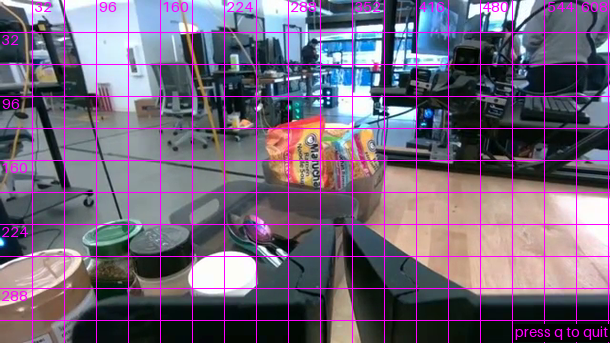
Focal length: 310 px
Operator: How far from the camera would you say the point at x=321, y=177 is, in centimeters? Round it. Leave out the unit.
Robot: 49
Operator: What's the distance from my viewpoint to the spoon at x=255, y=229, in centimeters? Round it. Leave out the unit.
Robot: 42
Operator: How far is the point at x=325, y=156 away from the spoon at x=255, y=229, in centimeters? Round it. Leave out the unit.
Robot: 16
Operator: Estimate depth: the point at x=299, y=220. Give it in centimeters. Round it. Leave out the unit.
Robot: 48
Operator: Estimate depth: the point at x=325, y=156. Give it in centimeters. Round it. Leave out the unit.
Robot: 50
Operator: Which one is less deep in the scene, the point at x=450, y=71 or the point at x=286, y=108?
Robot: point at x=450, y=71
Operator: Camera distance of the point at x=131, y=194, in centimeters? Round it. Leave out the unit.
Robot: 263
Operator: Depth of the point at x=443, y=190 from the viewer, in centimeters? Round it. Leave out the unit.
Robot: 57
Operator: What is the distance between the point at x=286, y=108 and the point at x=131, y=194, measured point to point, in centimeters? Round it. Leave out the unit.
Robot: 258
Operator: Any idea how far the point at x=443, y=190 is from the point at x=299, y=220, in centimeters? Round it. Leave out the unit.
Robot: 28
